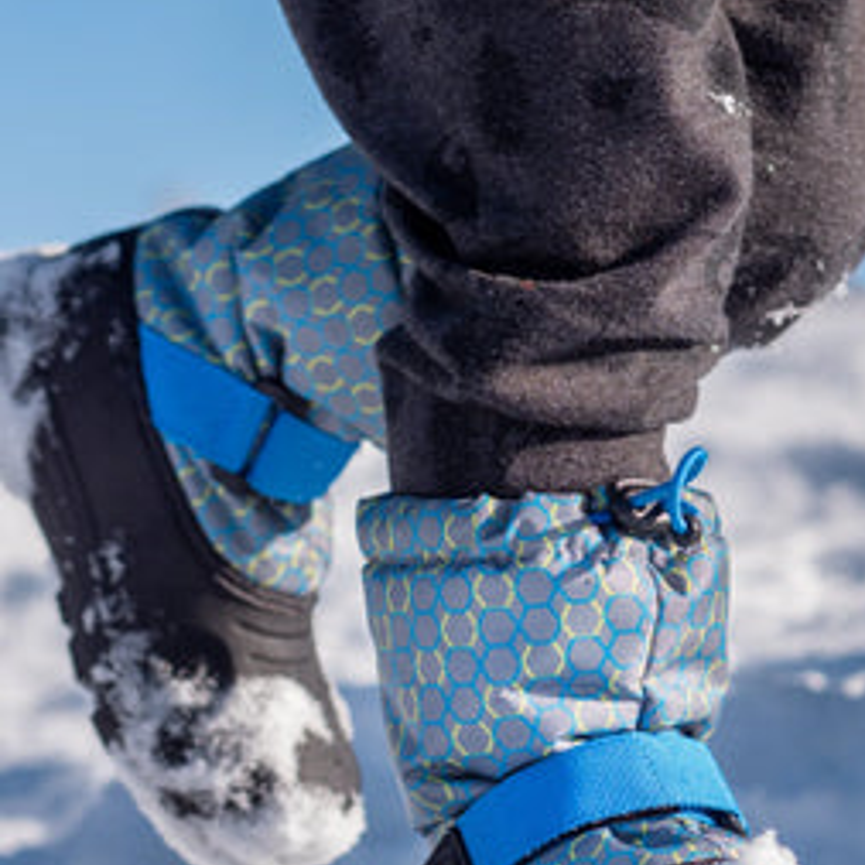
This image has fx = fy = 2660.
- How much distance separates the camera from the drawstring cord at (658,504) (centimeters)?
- 92.4cm
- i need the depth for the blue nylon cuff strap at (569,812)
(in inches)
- 34.6in
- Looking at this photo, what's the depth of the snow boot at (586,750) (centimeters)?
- 89.1cm
